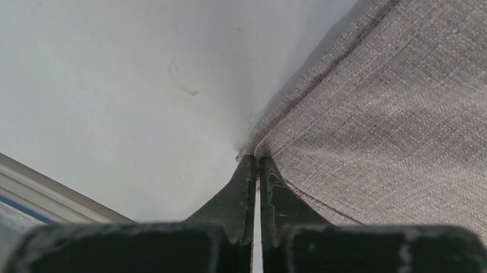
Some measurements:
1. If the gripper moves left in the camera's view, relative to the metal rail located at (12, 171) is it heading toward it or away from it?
Toward it.
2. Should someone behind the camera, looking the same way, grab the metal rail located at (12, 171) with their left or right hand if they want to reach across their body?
Right.
